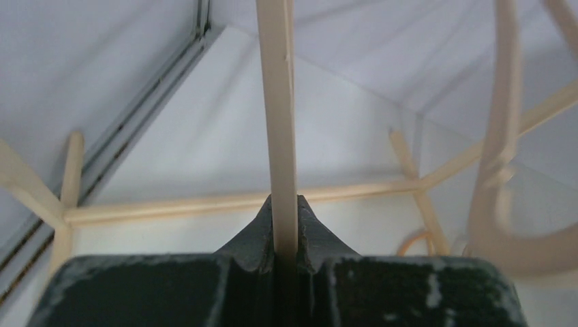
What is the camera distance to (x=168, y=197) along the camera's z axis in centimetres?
45.0

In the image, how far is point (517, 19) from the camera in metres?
0.47

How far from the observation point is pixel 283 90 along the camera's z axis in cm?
7.3

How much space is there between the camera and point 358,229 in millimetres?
523

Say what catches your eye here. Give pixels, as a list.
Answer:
- light-wood hanger [276,102]

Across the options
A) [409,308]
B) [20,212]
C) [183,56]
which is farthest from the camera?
[183,56]

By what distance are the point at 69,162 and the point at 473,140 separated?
0.85 metres

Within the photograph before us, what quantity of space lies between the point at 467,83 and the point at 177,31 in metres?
0.63

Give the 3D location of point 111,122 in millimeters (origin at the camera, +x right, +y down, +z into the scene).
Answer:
(-309, -74, 502)

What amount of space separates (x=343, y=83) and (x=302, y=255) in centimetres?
67.0

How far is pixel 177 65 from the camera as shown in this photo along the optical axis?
608 mm

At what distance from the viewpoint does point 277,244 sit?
87 mm

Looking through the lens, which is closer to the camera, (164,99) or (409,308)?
(409,308)

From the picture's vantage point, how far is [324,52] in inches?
26.24

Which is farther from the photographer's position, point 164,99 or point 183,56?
point 183,56

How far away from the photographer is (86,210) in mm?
373

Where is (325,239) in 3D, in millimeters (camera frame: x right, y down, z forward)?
(11, 23, 88)

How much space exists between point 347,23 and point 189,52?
0.34 meters
